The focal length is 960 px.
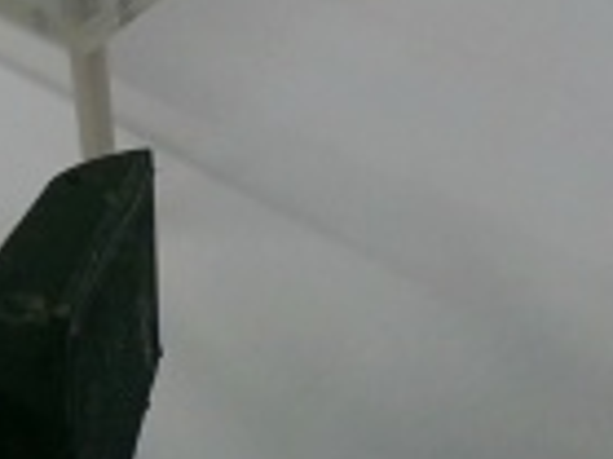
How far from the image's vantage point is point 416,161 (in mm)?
195

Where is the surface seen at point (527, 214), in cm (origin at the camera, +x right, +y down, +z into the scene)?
(4.3, -0.3, 18.7)

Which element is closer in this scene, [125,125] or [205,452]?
[205,452]

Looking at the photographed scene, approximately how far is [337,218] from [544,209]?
4.0 centimetres

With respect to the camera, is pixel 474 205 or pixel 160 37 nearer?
pixel 474 205

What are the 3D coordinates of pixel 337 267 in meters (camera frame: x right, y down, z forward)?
(0.006, 0.007, 0.183)

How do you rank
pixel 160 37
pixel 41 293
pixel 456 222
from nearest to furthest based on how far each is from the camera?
1. pixel 41 293
2. pixel 456 222
3. pixel 160 37

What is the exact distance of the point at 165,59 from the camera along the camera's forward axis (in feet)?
0.704

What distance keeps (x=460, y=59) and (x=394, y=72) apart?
1.5 cm

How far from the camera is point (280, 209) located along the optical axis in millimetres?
191

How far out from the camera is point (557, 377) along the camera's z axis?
16.9 cm

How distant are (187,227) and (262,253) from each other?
0.054 ft

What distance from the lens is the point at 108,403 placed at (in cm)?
8.1

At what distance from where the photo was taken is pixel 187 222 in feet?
0.625

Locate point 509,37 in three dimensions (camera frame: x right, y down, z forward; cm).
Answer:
(4.5, -4.3, 21.1)

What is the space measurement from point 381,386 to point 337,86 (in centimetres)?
6.9

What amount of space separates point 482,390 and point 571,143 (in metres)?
0.058

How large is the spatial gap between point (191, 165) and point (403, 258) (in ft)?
0.158

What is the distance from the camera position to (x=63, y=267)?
0.250 feet

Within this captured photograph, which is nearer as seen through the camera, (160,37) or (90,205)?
(90,205)

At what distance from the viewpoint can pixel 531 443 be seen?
16.3 cm

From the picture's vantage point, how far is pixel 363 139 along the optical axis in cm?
19.9

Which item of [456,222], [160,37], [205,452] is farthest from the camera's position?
[160,37]
